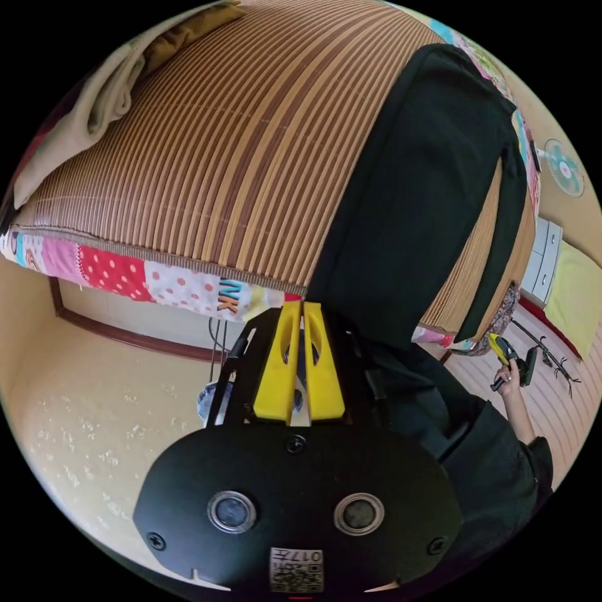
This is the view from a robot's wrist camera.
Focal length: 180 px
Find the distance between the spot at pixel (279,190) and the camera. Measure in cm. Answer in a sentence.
Seen from the camera, the spot at pixel (279,190) lies at a depth of 16.4 cm.
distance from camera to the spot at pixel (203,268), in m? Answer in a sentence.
The spot at pixel (203,268) lies at roughly 0.178 m from the camera.
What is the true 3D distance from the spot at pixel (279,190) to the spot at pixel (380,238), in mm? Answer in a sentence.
Measured point to point, the spot at pixel (279,190) and the spot at pixel (380,238) are 144 mm apart.
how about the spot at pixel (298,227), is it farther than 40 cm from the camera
Nope
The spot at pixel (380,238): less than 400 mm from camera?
Yep
